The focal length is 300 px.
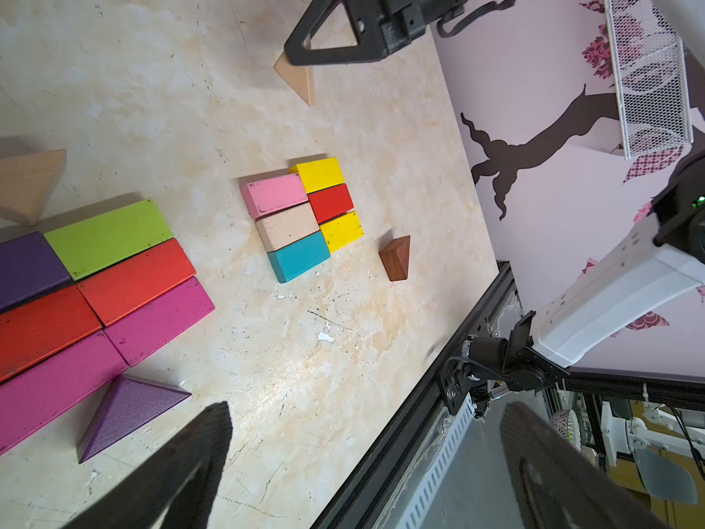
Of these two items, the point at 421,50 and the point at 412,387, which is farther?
the point at 421,50

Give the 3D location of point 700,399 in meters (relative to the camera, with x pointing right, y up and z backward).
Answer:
(0.675, -0.245, -0.557)

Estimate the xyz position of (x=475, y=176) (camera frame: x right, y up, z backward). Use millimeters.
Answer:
(313, 210, -734)

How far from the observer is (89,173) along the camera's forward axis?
0.664ft

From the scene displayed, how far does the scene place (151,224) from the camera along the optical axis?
0.692 ft

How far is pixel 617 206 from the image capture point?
57.1 cm

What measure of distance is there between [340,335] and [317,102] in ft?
0.86

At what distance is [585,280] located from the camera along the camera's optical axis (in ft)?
1.06

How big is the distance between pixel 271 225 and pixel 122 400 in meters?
0.16

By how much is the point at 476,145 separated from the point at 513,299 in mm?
367

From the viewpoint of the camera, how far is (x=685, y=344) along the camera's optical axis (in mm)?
580

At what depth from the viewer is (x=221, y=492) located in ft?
0.77

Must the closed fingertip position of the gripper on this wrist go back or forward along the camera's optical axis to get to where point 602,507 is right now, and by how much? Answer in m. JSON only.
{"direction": "back", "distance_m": 0.038}

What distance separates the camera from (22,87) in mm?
185

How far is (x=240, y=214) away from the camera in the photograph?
0.890 feet

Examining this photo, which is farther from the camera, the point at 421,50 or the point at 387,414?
the point at 421,50

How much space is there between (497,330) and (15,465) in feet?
2.18

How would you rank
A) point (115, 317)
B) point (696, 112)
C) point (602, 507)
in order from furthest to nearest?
point (696, 112)
point (115, 317)
point (602, 507)

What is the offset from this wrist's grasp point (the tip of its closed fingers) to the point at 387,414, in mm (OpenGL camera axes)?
(41, -126, -275)

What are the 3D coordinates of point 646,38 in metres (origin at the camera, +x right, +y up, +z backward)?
(0.484, 0.347, -0.454)

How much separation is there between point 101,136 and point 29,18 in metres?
0.07

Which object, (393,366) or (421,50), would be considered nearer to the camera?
(393,366)

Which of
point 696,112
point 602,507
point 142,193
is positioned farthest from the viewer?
point 696,112

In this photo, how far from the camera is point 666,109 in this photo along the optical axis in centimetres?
46.8

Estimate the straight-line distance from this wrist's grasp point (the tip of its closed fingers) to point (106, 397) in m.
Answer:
0.18

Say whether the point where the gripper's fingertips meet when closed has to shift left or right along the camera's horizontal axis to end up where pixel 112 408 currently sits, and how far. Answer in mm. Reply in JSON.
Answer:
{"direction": "left", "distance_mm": 140}

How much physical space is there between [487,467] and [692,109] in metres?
0.66
